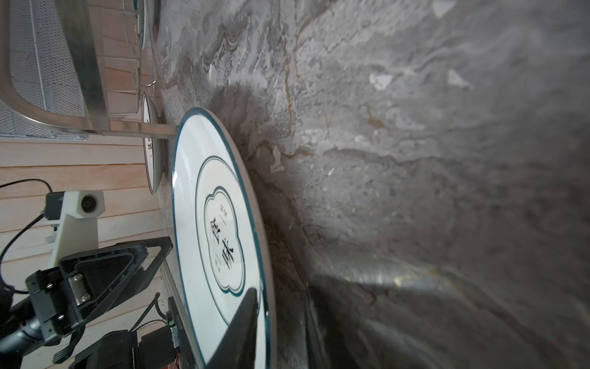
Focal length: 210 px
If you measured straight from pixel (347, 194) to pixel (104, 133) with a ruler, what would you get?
0.255 m
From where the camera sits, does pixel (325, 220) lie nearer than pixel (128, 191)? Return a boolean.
true
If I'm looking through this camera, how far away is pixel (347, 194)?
0.077 m
